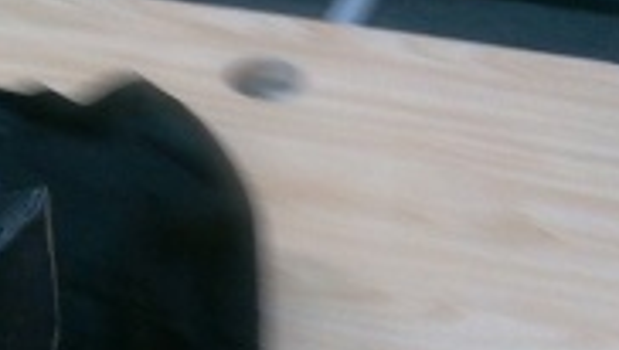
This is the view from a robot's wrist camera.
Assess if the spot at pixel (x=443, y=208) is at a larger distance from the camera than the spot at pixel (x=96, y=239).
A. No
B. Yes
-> B
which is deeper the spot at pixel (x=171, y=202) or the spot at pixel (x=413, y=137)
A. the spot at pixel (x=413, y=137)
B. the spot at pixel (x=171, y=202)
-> A
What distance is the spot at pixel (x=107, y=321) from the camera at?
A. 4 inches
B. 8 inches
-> B
